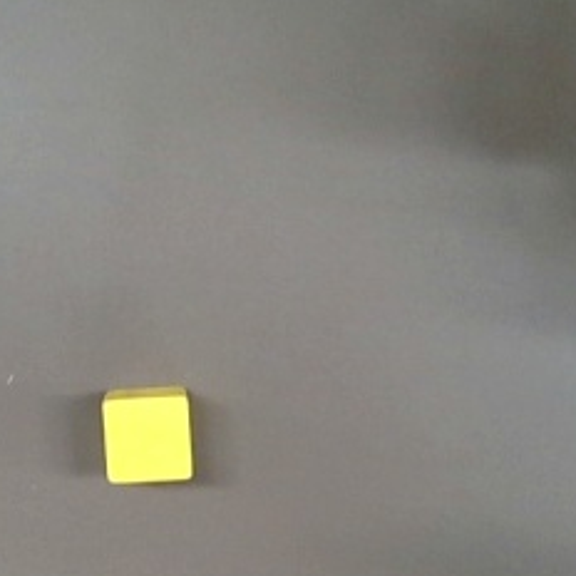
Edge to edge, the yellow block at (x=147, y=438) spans 5 centimeters.
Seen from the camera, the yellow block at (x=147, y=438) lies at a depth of 56 centimeters.
